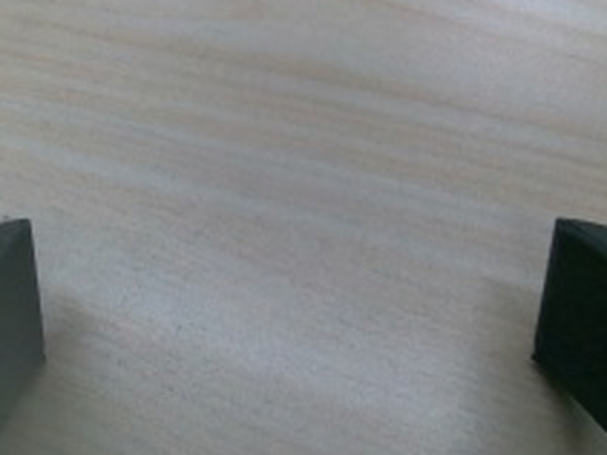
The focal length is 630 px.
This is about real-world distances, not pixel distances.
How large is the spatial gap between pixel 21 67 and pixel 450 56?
3.62 inches

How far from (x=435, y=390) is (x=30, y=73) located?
0.101 m

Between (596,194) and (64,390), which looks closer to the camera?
(64,390)

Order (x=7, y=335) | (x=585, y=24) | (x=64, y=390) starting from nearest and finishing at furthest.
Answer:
(x=7, y=335) < (x=64, y=390) < (x=585, y=24)

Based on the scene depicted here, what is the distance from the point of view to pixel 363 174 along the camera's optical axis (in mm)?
122

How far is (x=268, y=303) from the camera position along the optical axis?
0.109m

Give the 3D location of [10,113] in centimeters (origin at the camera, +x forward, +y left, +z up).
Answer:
(12.1, 6.0, 2.3)

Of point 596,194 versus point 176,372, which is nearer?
point 176,372

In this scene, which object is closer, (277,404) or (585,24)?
(277,404)

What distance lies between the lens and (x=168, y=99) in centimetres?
12.6

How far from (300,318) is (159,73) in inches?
2.36

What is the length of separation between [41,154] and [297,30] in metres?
0.061

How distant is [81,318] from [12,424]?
0.020 metres

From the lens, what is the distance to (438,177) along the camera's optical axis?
0.407ft

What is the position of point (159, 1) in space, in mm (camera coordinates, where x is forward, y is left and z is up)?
(138, 33, 51)

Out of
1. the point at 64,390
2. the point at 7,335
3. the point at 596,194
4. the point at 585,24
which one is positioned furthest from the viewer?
the point at 585,24

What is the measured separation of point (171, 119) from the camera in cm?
12.4

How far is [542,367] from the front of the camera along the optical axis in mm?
110

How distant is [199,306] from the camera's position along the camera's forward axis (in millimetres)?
107

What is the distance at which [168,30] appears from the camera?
13.4 centimetres

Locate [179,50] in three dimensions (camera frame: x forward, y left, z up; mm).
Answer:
(132, 27, 38)

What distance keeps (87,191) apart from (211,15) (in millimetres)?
51

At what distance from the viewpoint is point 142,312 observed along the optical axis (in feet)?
0.345
